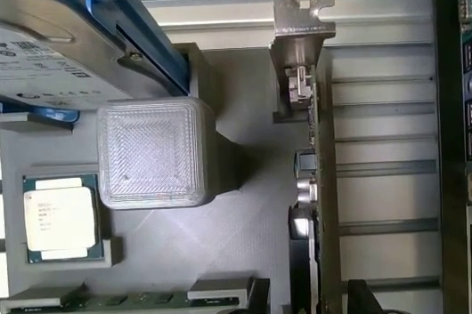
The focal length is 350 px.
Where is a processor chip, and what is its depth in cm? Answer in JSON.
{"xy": [58, 217], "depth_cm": 21.2}
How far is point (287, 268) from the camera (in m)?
0.230
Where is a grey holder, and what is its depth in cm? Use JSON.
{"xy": [240, 222], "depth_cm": 22.9}
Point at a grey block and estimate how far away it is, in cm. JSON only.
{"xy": [156, 151], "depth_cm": 9.0}
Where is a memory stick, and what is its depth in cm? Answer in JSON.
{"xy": [134, 300], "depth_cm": 21.9}
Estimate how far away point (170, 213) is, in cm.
22.7
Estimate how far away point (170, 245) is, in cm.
22.8
